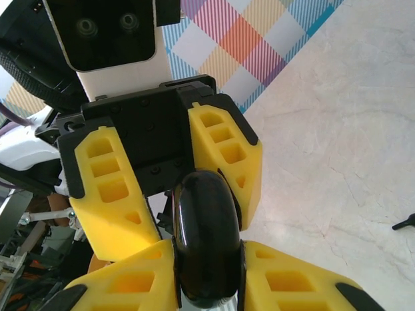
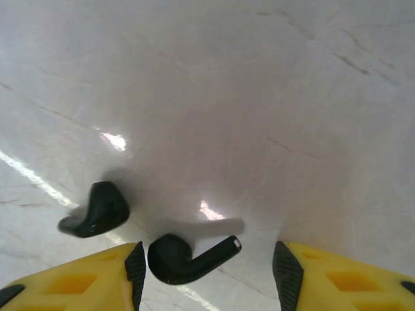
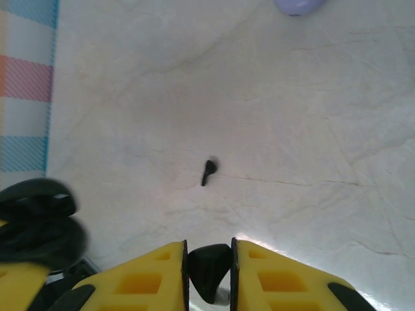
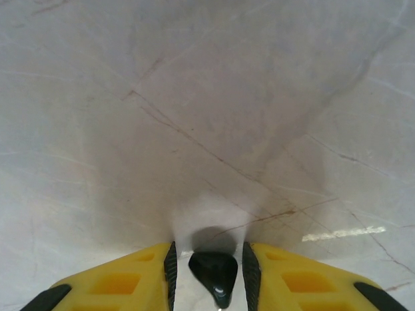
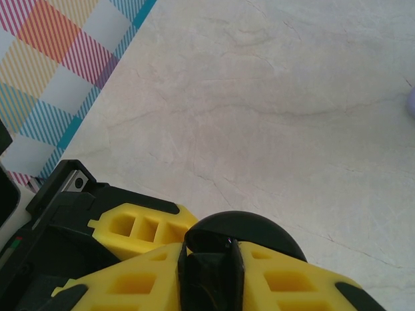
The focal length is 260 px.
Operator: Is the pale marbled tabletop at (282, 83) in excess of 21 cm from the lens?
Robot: yes
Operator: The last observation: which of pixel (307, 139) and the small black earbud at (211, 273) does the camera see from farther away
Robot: pixel (307, 139)
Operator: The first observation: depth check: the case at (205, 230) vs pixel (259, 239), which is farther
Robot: pixel (259, 239)
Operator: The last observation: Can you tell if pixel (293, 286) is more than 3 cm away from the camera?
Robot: yes
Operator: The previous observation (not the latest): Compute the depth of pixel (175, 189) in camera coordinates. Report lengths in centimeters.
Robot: about 8.0 cm
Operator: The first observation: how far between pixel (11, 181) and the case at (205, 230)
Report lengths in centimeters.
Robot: about 45.2 cm
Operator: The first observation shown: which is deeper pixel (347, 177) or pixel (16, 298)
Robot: pixel (16, 298)
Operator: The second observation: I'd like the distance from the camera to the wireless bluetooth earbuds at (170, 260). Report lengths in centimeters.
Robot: about 8.6 cm
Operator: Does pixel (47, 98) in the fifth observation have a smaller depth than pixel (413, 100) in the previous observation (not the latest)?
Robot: no
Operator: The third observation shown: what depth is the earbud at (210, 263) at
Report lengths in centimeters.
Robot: about 8.3 cm
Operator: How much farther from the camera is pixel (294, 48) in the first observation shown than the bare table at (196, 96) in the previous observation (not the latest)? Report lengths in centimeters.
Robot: 66.6 cm
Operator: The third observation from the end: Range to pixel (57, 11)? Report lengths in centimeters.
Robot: about 60.8 cm
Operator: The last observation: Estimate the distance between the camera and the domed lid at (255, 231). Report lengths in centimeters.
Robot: about 9.5 cm
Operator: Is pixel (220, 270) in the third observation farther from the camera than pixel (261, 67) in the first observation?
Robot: no
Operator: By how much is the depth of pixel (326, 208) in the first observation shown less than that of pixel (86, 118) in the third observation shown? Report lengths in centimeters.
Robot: 7.5 cm
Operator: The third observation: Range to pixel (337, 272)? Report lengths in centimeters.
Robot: about 21.6 cm
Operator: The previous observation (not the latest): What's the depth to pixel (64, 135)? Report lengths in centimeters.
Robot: about 7.4 cm
